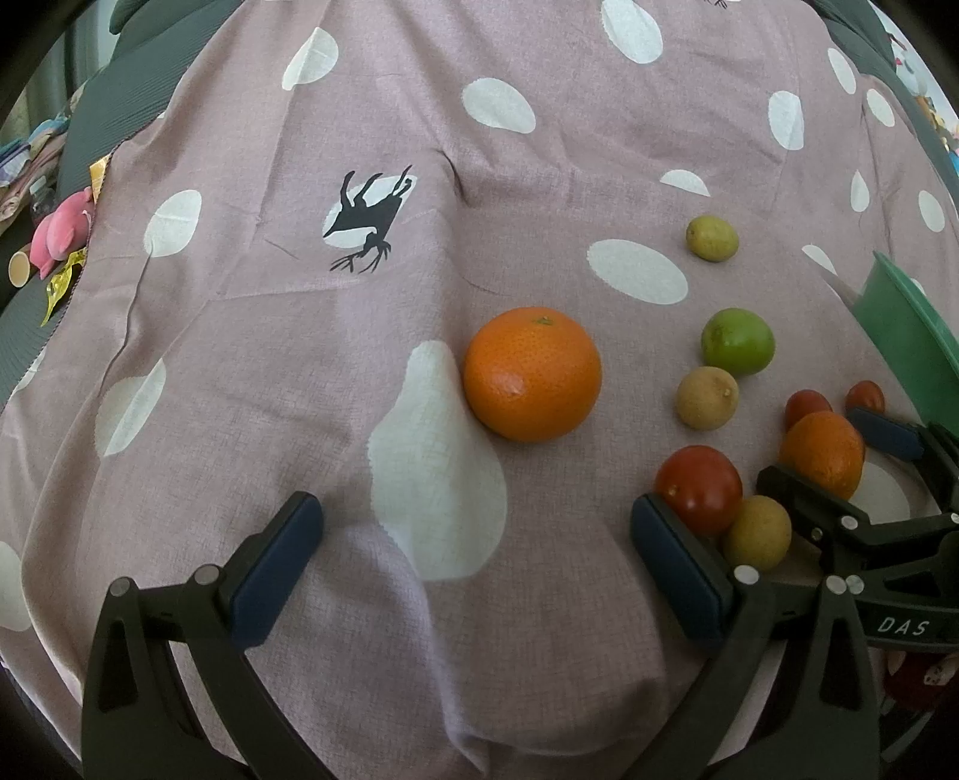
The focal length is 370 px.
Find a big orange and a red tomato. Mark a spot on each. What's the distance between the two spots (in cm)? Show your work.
Big orange: at (531, 369), depth: about 10.4 cm
Red tomato: at (697, 480), depth: about 9.3 cm
Offset in the image plane: about 5.9 cm
Depth offset = 10.4 - 9.3 = 1.1 cm
Distance = sqrt(offset in the image plane^2 + depth offset^2) = sqrt(5.9^2 + 1.1^2) = 6.0 cm
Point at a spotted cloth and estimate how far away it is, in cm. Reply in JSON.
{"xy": [474, 621], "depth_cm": 6.9}
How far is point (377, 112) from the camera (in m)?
0.217
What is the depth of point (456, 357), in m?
0.120
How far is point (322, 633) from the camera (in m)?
0.083
